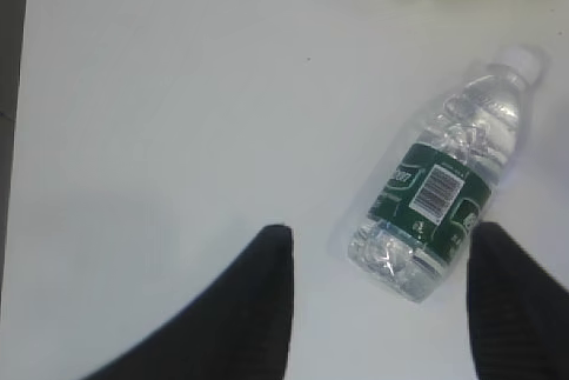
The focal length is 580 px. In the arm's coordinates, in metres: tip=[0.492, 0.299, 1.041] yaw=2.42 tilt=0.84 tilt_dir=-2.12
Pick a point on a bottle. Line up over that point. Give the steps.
Bottle: pixel (408, 240)
Going straight down, the gripper lands at: (455, 352)
Error right in the picture ≈ -0.020 m
Error up in the picture ≈ 0.056 m
Picture right, in the arm's axes = (cos(yaw), sin(yaw)) = (cos(2.42), sin(2.42)) = (-0.751, 0.661)
Picture up, in the arm's axes = (-sin(yaw), cos(yaw)) = (-0.661, -0.751)
Move = error right × picture right + error up × picture up = -0.020 × (-0.751, 0.661) + 0.056 × (-0.661, -0.751) = (-0.022, -0.055) m
Goal = tip + move = (0.492, 0.299) + (-0.022, -0.055) = (0.470, 0.244) m
Distance to move = √((-0.022)² + (-0.055)²) = 0.059 m
Lined up already (within 0.02 m)? 0.059 ≥ 0.02, so no
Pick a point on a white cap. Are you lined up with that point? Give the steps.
White cap: pixel (521, 58)
Going straight down, the gripper lands at: (455, 352)
Error right in the picture ≈ 0.056 m
Error up in the picture ≈ 0.179 m
Picture right, in the arm's axes = (cos(yaw), sin(yaw)) = (cos(2.42), sin(2.42)) = (-0.751, 0.661)
Picture up, in the arm's axes = (-sin(yaw), cos(yaw)) = (-0.661, -0.751)
Move = error right × picture right + error up × picture up = 0.056 × (-0.751, 0.661) + 0.179 × (-0.661, -0.751) = (-0.160, -0.097) m
Goal = tip + move = (0.492, 0.299) + (-0.160, -0.097) = (0.332, 0.202) m
Distance to move = √((-0.160)² + (-0.097)²) = 0.187 m
Lined up (within 0.02 m)? 0.187 ≥ 0.02, so no
